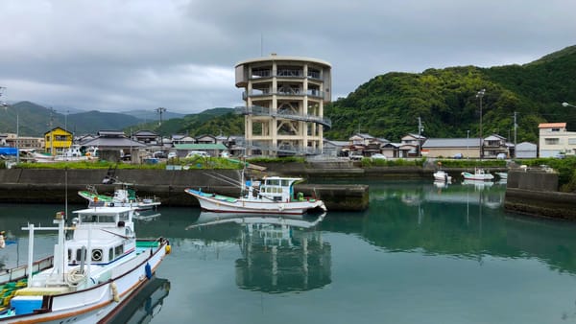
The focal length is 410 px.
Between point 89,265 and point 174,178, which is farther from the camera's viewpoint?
point 174,178

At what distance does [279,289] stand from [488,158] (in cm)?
6679

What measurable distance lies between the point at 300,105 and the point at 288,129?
14.8 m

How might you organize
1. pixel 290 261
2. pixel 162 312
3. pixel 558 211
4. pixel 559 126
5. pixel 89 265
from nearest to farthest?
pixel 89 265 → pixel 162 312 → pixel 290 261 → pixel 558 211 → pixel 559 126

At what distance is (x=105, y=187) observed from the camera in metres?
34.0

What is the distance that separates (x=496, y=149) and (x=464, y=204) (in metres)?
43.6

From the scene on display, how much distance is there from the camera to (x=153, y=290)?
14844 millimetres

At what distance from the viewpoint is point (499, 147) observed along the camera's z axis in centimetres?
7394

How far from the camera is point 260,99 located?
181 feet

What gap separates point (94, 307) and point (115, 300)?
1.01 meters

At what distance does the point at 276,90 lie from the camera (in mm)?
54188

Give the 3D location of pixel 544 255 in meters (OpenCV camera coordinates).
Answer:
(12.39, 4.52, 19.89)

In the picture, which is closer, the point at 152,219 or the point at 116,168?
the point at 152,219

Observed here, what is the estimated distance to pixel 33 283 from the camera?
35.6 ft

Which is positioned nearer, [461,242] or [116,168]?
[461,242]

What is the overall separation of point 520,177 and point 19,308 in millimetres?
32776

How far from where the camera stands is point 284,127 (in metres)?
68.1

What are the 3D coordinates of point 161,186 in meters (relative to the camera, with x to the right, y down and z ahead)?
(-10.42, 2.02, 34.03)

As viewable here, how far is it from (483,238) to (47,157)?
42.8 m

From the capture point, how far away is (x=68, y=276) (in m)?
10.8

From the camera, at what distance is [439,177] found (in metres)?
55.8

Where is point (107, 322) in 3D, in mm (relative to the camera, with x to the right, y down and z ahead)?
(-5197, 4618, 11836)

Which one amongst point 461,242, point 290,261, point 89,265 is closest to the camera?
point 89,265
